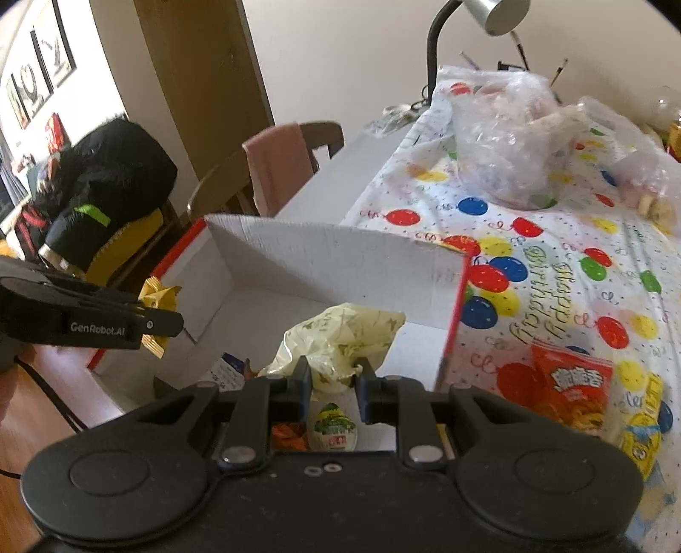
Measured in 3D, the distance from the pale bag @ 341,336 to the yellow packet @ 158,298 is 0.144 meters.
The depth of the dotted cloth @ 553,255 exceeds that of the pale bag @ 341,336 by 0.208 meters.
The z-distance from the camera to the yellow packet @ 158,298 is 0.203 meters.
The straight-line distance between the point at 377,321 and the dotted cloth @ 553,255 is 0.341 meters.
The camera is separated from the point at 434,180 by 0.491 meters.
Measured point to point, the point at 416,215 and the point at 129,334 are 0.398 meters apart.
